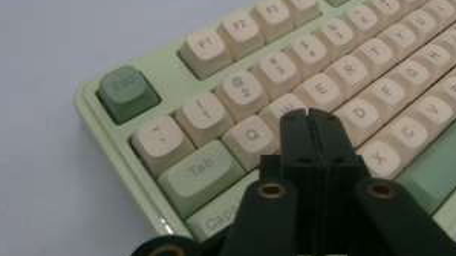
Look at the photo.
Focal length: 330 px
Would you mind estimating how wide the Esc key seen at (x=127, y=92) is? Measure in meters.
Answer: 0.020 meters
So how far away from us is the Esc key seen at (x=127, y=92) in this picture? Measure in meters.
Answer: 0.128 meters
